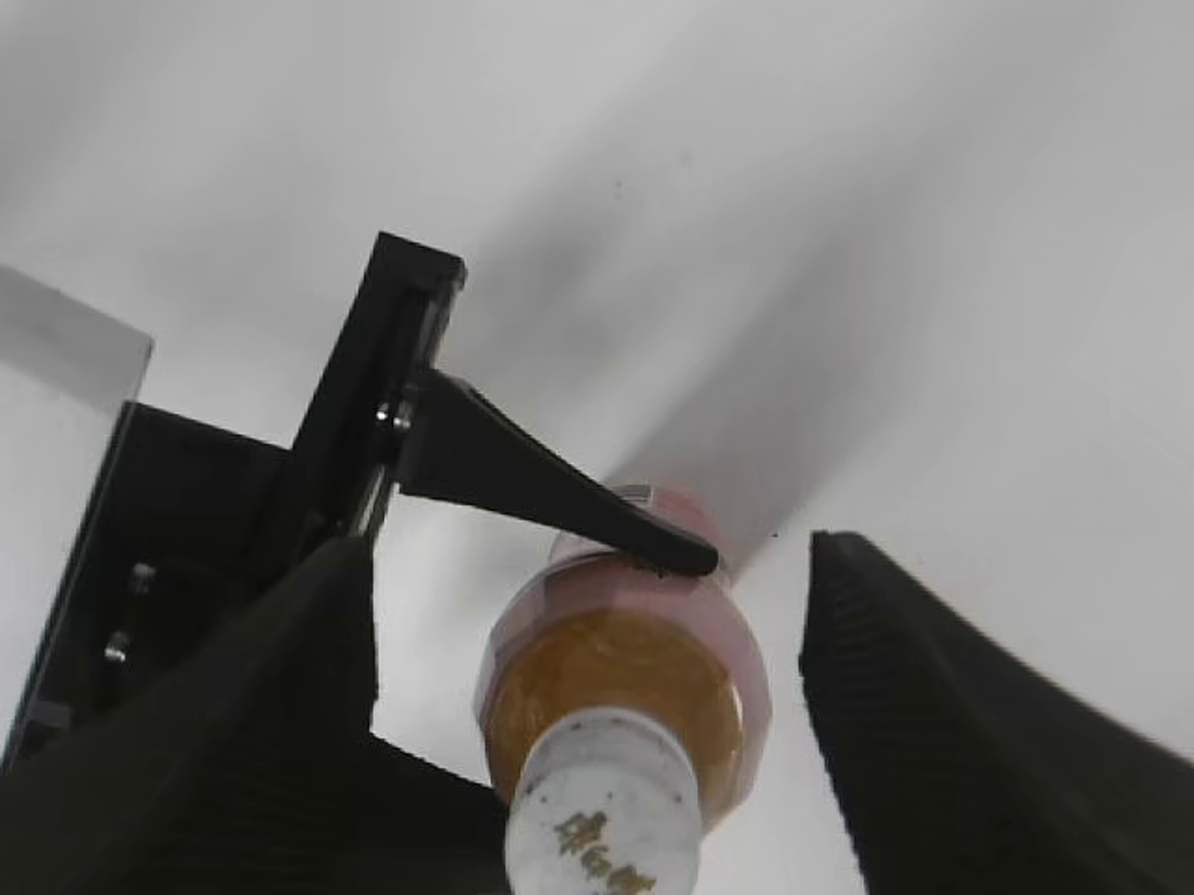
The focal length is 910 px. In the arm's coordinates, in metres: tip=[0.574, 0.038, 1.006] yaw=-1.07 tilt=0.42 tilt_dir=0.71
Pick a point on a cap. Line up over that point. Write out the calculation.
Cap: pixel (607, 821)
Going straight down, the gripper lands at: (620, 523)
Gap right in the picture ≈ 0.001 m
Gap up in the picture ≈ -0.043 m
Picture right, in the arm's axes = (cos(yaw), sin(yaw)) = (cos(-1.07), sin(-1.07)) = (0.480, -0.877)
Picture up, in the arm's axes = (-sin(yaw), cos(yaw)) = (0.877, 0.480)
Move = gap right × picture right + gap up × picture up = 0.001 × (0.480, -0.877) + (-0.043) × (0.877, 0.480) = (-0.037, -0.022) m
Target = tip + move = (0.574, 0.038) + (-0.037, -0.022) = (0.537, 0.016) m
Distance to move = √((-0.037)² + (-0.022)²) = 0.043 m
Lined up already (within 0.02 m)? 0.043 ≥ 0.02, so no
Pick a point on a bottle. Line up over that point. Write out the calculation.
Bottle: pixel (625, 674)
Going straight down, the gripper lands at: (620, 523)
Gap right in the picture ≈ 0.002 m
Gap up in the picture ≈ -0.027 m
Picture right, in the arm's axes = (cos(yaw), sin(yaw)) = (cos(-1.07), sin(-1.07)) = (0.480, -0.877)
Picture up, in the arm's axes = (-sin(yaw), cos(yaw)) = (0.877, 0.480)
Move = gap right × picture right + gap up × picture up = 0.002 × (0.480, -0.877) + (-0.027) × (0.877, 0.480) = (-0.023, -0.015) m
Target = tip + move = (0.574, 0.038) + (-0.023, -0.015) = (0.551, 0.023) m
Distance to move = √((-0.023)² + (-0.015)²) = 0.027 m
Lined up already (within 0.02 m)? 0.027 ≥ 0.02, so no
